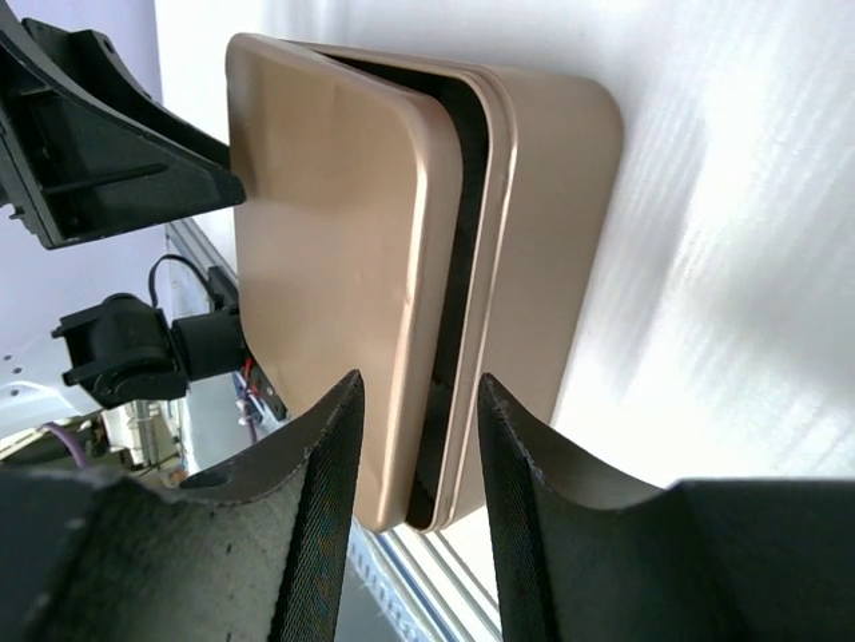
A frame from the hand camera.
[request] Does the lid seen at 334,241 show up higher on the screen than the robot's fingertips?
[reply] yes
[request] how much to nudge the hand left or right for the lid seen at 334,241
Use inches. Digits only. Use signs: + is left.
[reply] 1.3
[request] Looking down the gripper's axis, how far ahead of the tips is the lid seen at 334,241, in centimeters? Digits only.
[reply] 6.1
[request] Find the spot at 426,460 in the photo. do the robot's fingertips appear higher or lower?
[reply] higher
